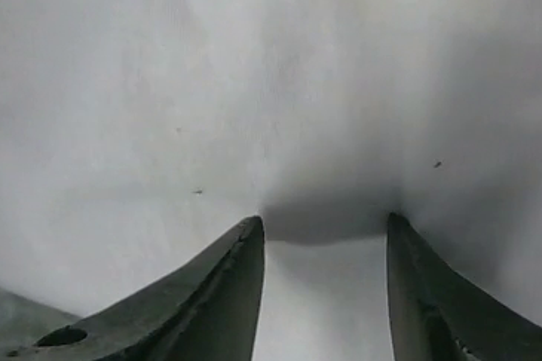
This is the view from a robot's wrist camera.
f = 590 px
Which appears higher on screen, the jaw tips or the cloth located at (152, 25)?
the cloth located at (152, 25)
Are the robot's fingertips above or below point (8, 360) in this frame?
above
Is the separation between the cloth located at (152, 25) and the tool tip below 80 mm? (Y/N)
Y
